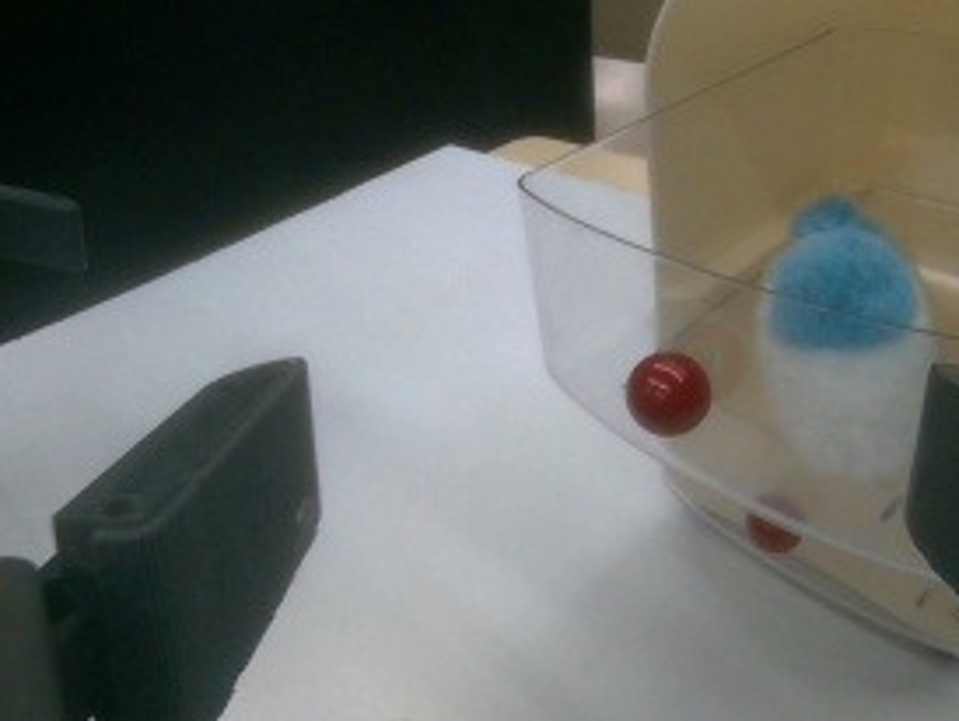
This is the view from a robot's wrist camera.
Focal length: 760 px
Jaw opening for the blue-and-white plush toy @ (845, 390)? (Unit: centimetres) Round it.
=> 3 centimetres
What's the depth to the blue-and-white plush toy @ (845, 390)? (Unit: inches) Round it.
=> 5 inches
